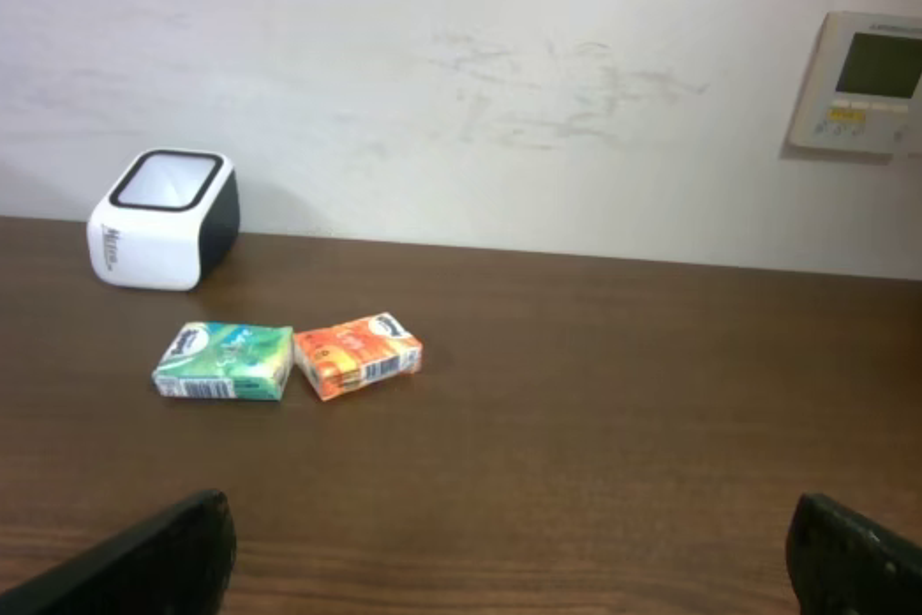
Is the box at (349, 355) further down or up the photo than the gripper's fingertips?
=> up
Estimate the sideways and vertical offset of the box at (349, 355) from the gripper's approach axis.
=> 10.8 centimetres to the left / 11.6 centimetres down
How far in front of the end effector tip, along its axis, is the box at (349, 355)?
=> 26.6 centimetres
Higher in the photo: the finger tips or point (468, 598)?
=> the finger tips
